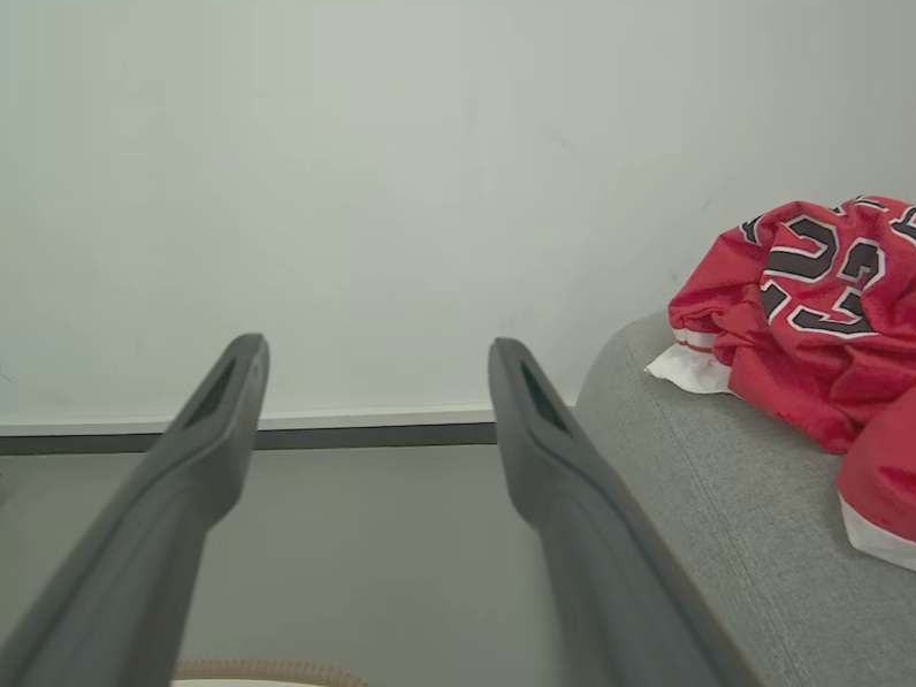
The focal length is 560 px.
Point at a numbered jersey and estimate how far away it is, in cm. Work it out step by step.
Position in the image: (829, 297)
Endpoints: (754, 405), (903, 202)
Span in pixels = sqrt((903 - 754)^2 + (405 - 202)^2) = 252 px
Real span ≈ 14.0 cm
Distance = focal length * real span / span in pixels = 560 * 14.0 / 252 = 31.1 cm
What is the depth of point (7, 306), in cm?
85.9
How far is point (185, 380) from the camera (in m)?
0.879
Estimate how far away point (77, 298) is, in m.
0.835
